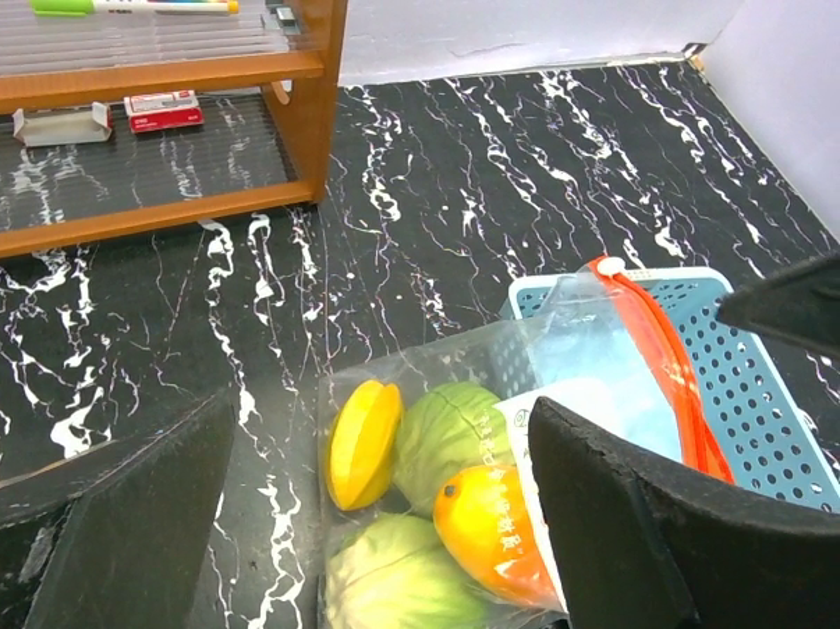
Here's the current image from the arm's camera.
Operator: How far is the fingertip position from the light-blue basket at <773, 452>? (Unit: metres)
Robot: Roughly 0.422m
Operator: Is the light-green cabbage at <404, 608> rightward of where the gripper currently is? (yes/no)
Robot: Yes
Operator: How far back from the lens is the light-green cabbage at <404, 608>? (Unit: metres)
Robot: Roughly 0.298m
